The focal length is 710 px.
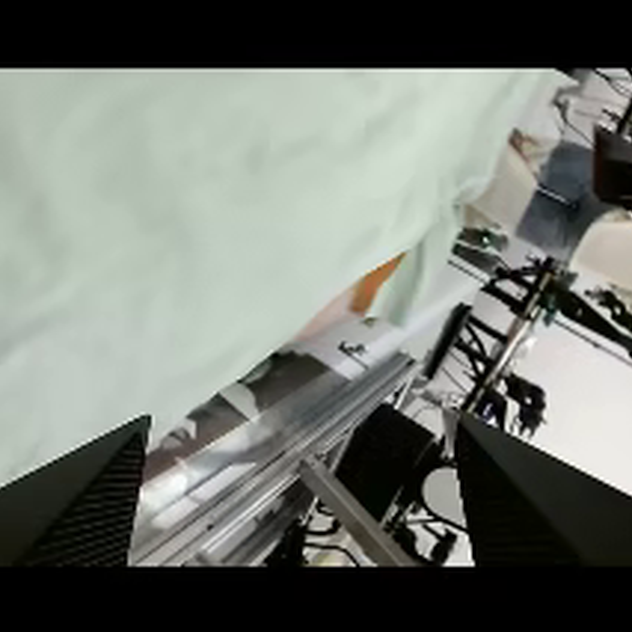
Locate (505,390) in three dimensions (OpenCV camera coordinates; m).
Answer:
(0.781, 0.306, 2.951)

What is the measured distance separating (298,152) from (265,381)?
228mm

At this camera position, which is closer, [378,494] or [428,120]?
[428,120]

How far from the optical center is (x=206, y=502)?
523 mm

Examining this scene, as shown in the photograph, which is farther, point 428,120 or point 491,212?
point 491,212

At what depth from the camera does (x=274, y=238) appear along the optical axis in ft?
1.185

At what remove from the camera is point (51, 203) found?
0.212 m

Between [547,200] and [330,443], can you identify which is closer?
[330,443]

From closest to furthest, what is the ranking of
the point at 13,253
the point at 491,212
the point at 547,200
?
the point at 13,253 → the point at 491,212 → the point at 547,200

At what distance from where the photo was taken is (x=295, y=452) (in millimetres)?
637

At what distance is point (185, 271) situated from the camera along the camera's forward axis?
30.3 centimetres

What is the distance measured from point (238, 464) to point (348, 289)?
163mm

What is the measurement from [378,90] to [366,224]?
0.364 ft

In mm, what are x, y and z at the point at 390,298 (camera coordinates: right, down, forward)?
(68, -16, 660)

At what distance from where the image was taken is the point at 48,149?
200mm

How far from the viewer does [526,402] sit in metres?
2.971

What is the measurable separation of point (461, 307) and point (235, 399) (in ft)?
2.462

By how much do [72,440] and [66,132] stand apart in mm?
144

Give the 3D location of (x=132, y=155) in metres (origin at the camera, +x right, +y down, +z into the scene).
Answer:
(-0.060, -0.052, 0.232)

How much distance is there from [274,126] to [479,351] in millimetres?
2784

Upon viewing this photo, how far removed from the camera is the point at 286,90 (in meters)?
0.295

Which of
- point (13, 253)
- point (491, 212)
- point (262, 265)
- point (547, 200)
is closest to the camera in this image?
point (13, 253)

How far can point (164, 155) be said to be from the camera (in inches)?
9.69
